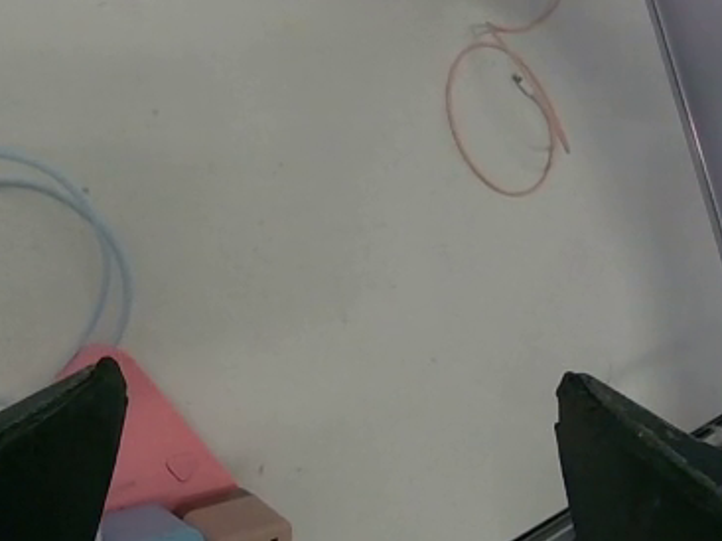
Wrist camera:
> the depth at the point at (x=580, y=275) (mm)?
The depth is 635mm.
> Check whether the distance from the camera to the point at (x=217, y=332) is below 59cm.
Yes.
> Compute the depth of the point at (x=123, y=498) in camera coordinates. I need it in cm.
It's 34.6cm away.
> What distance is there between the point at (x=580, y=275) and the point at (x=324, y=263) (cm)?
It comes to 25.1cm.
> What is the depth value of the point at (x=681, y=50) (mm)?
839mm or so.
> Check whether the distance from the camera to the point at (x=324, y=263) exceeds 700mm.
No.
